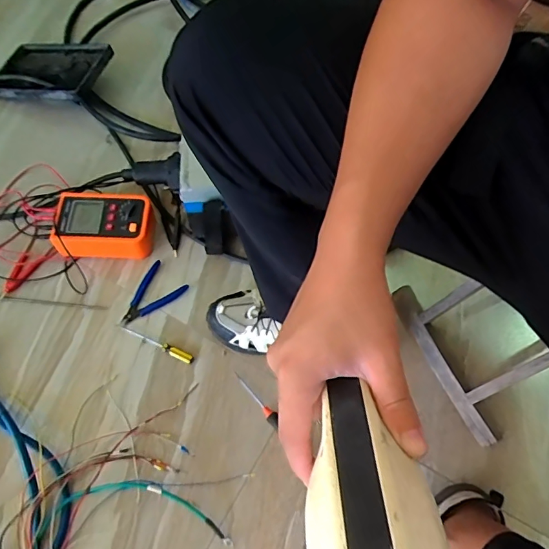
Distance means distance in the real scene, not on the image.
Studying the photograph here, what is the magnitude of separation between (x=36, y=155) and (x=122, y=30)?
1.352 ft

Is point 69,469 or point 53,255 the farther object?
point 53,255

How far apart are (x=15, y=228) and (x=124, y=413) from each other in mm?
417

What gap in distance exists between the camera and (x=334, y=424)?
0.851ft

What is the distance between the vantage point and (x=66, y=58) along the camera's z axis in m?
1.01

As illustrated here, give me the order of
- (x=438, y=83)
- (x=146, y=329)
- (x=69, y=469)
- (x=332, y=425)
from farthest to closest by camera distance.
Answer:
(x=146, y=329), (x=69, y=469), (x=438, y=83), (x=332, y=425)

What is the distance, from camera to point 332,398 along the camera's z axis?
0.27 m

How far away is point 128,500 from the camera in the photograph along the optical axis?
25.24 inches

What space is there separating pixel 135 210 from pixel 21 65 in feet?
1.67

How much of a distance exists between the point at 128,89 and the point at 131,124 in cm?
12.4

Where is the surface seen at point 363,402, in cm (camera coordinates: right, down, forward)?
(5.2, 7.5, 26.8)

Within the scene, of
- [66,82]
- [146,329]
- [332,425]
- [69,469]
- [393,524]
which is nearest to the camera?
[393,524]

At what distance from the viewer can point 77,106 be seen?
0.93 metres

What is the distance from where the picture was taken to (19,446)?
64.7 centimetres

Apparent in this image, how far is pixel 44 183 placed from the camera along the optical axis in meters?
0.88

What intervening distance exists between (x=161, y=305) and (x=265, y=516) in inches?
14.52

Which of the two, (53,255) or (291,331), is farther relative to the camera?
(53,255)

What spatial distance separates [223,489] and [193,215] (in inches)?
17.22

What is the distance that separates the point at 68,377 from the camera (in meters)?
0.73

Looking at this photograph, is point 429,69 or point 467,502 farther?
point 467,502

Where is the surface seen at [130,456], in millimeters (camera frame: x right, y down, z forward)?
(-215, 271, 676)

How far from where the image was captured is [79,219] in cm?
79.8

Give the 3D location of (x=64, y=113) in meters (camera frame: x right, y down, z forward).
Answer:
(-0.435, -0.333, 0.938)
